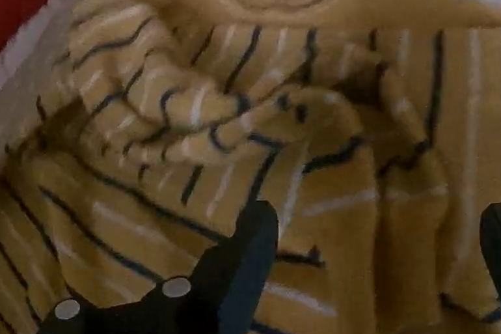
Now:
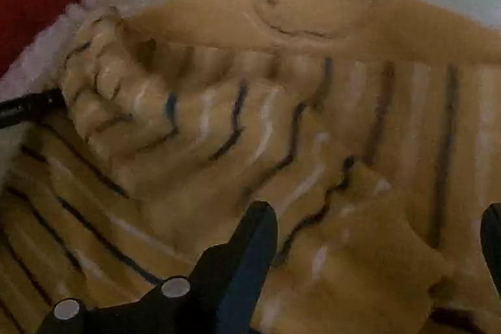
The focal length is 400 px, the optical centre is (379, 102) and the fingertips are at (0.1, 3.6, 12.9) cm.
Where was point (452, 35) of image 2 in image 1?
[422, 2]
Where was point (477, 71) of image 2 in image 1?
[463, 38]
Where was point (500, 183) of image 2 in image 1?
[488, 153]
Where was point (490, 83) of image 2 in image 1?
[476, 49]
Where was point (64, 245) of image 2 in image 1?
[42, 229]
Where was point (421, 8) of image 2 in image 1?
out of view
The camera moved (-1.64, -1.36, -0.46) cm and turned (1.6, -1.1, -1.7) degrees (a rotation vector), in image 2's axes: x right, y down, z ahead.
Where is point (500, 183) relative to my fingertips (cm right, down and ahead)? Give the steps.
In image 1: (488, 153)
Lens distortion: too large to triangulate
Depth: about 19.9 cm
Right of the camera: about 6.3 cm
Down from the camera: about 4.2 cm
From the fingertips = (right, down, depth) - fingertips = (6.3, 4.2, 19.9) - (0.1, 3.6, 12.9) = (6.2, 0.6, 7.0) cm
Would closing now pinch that exact spot? no
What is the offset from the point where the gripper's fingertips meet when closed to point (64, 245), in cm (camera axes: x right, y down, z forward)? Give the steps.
In image 1: (42, 229)
Lens distortion: too large to triangulate
Depth: about 19.3 cm
Right of the camera: about -21.1 cm
Down from the camera: about 9.6 cm
From the fingertips = (right, down, depth) - fingertips = (-21.1, 9.6, 19.3) - (0.1, 3.6, 12.9) = (-21.2, 6.0, 6.4) cm
Would closing now pinch that exact spot? no
